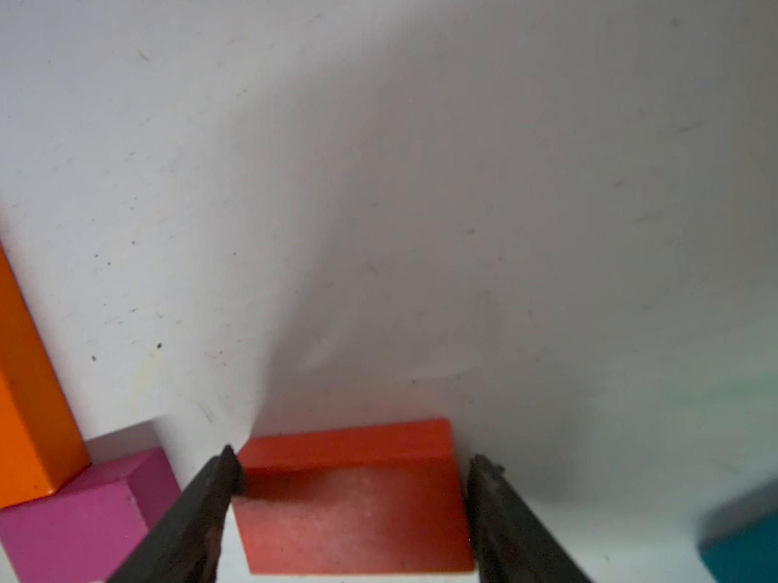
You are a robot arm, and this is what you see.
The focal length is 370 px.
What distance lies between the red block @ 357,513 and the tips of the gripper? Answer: About 0.008m.
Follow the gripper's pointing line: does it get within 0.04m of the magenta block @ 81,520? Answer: No.
